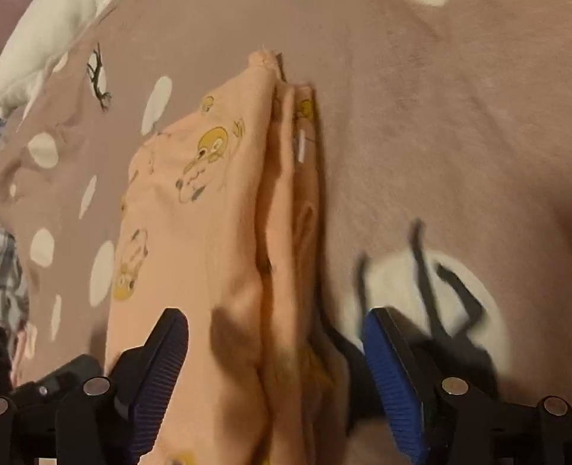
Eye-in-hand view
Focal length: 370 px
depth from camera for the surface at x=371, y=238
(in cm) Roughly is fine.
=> I'd estimate 13 centimetres.
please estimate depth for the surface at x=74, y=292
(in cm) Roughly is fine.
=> The camera is 40 centimetres from the surface at x=74, y=292.
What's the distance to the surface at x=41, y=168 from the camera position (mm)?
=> I'd estimate 544 millimetres.
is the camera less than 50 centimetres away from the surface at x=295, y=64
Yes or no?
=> yes
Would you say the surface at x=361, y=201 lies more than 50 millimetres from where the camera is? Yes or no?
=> yes
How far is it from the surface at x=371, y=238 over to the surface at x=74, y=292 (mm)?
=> Around 402 millimetres, point to point.
